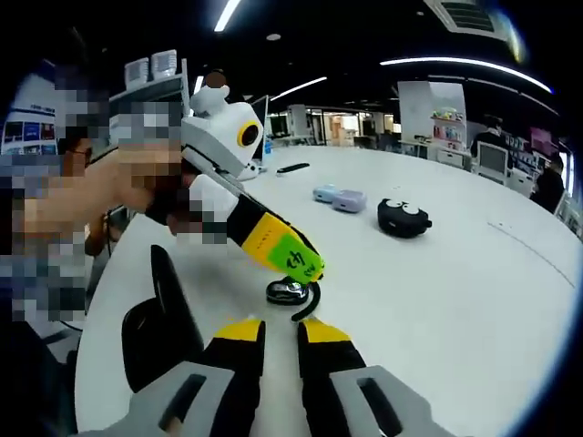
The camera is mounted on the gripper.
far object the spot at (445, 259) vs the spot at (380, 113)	the spot at (380, 113)
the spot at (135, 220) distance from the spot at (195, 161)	0.413 m
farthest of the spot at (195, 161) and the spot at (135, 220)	the spot at (135, 220)
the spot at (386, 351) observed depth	0.093 m
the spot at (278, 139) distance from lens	4.932 m
